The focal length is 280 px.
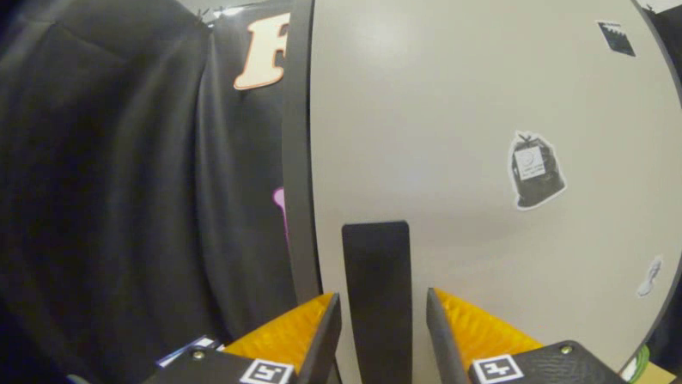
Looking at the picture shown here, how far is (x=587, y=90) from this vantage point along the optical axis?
0.120m

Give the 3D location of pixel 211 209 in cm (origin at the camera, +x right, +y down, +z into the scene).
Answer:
(-34.3, 5.3, 68.9)

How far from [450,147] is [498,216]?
0.171 feet

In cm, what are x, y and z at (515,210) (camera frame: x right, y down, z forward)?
(9.6, 1.3, 13.5)

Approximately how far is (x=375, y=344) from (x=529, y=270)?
102 mm

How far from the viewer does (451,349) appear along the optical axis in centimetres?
7.7

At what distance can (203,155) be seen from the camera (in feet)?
2.296

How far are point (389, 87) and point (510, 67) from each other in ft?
0.251

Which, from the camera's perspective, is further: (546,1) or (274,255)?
(274,255)

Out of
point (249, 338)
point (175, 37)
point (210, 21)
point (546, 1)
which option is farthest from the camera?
point (210, 21)

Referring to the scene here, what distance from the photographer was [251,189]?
2.210 feet

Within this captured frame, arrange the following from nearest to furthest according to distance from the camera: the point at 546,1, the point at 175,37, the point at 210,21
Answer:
the point at 546,1
the point at 175,37
the point at 210,21

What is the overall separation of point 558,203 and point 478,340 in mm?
110

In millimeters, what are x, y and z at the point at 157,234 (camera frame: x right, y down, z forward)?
(-455, 119, 577)

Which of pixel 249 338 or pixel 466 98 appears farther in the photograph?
pixel 466 98

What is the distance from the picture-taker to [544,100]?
0.128 meters

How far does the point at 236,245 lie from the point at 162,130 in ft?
1.290

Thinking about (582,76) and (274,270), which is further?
(274,270)

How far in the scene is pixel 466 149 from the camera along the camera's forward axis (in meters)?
0.138

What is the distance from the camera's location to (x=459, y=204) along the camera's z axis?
13.9 centimetres

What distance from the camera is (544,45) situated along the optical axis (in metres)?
0.123

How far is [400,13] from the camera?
0.140 meters

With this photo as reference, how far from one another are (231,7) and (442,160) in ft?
3.507
